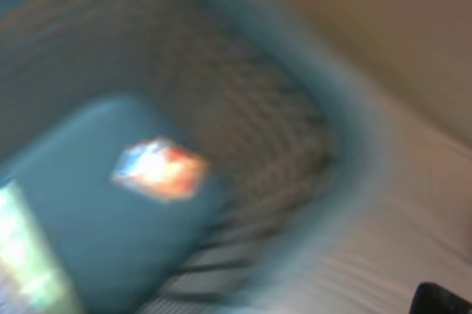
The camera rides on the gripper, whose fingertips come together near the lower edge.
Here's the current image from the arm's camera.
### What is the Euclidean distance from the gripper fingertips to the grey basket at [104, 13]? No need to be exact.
36cm

